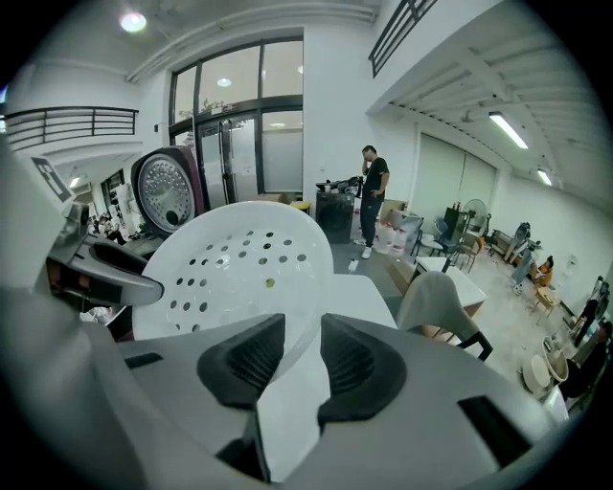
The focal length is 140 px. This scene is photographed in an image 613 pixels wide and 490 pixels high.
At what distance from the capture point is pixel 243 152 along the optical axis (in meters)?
2.76

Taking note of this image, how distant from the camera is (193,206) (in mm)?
318

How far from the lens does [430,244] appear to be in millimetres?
2226

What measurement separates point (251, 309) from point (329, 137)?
3033 mm

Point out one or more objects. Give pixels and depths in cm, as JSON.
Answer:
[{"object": "white perforated steamer tray", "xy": [239, 268], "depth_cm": 15.5}, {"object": "person", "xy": [372, 196], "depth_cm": 185.9}]

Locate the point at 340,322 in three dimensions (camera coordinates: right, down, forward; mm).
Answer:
(23, 51, 83)

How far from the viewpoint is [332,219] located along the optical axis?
2.28 metres

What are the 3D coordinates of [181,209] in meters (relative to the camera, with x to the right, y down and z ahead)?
(-0.342, -0.093, 0.331)

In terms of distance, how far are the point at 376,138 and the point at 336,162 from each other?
3.038ft

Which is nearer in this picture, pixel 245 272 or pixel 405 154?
pixel 245 272

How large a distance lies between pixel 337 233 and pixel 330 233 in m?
0.11

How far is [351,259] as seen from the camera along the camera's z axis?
2007mm

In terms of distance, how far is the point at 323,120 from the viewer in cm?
219.7

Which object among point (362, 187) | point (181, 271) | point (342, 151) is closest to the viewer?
point (181, 271)

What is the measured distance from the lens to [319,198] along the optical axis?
84.88 inches

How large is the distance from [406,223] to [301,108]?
3.04 metres

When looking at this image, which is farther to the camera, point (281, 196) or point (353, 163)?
point (281, 196)

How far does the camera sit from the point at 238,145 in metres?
2.69
